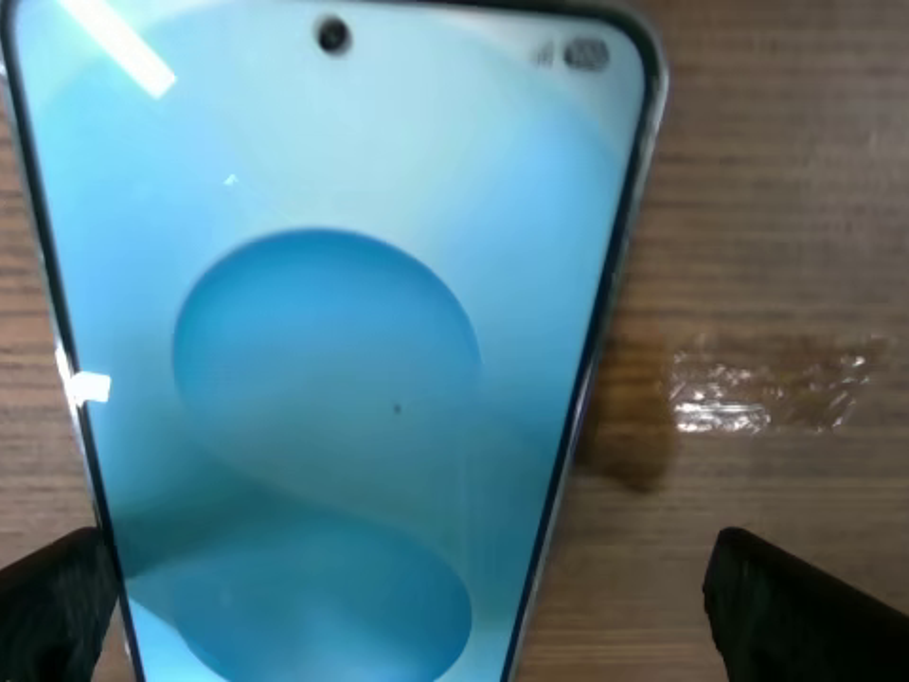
Q: For alignment with the phone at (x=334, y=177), how should the TCP move sideways and vertically in the tool frame?
A: Left by 0.4 in and up by 2.3 in
Q: Estimate the distance between the camera and the phone.
A: About 2.9 in
